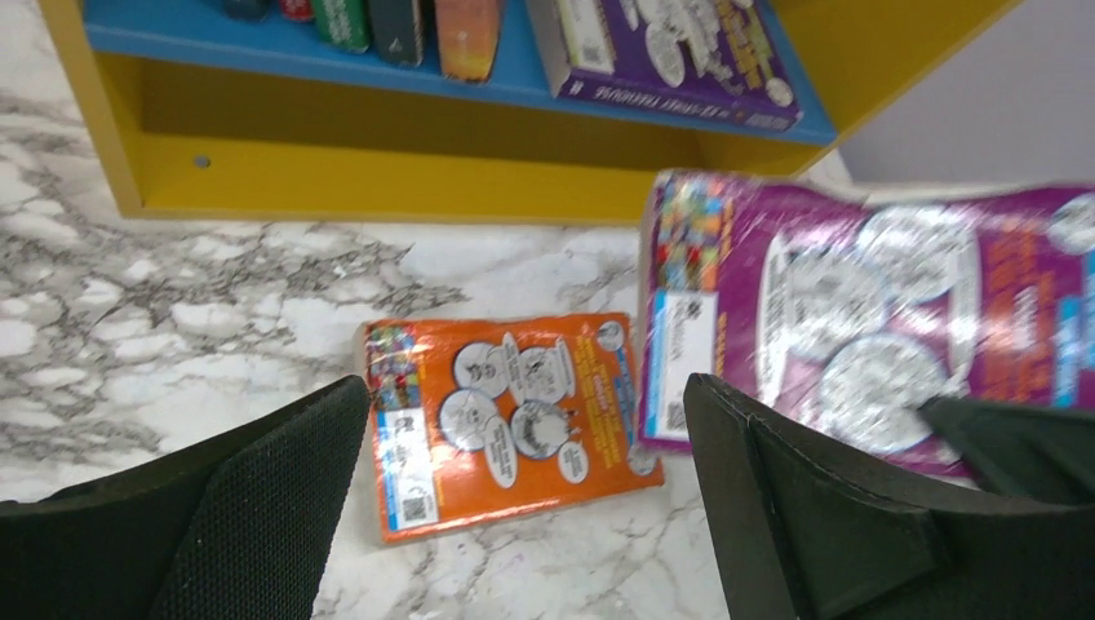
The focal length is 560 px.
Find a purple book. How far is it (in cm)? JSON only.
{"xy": [666, 57], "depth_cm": 35.7}
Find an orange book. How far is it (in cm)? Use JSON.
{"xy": [504, 425], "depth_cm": 35.8}
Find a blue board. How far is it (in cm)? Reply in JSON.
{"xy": [176, 31], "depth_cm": 24.4}
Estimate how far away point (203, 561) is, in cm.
7.7
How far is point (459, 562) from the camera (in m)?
0.337
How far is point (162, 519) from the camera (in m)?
0.069
